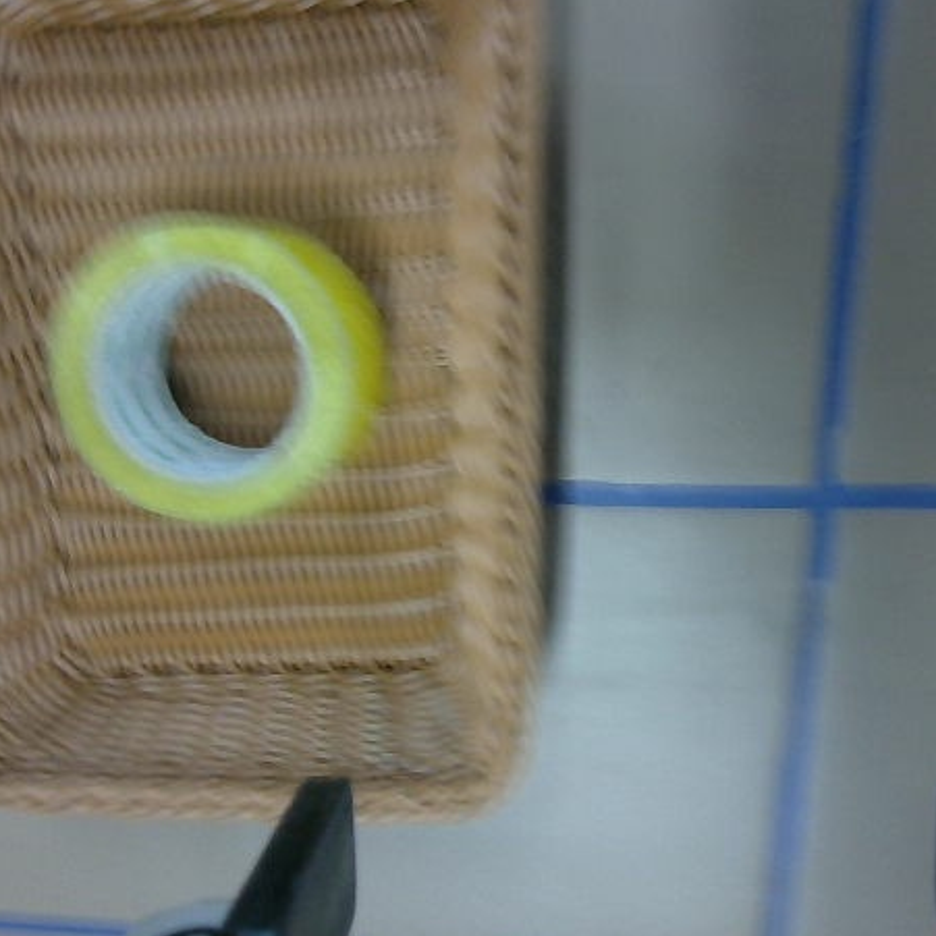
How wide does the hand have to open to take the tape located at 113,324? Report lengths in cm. 11.6
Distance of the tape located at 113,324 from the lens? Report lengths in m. 0.345
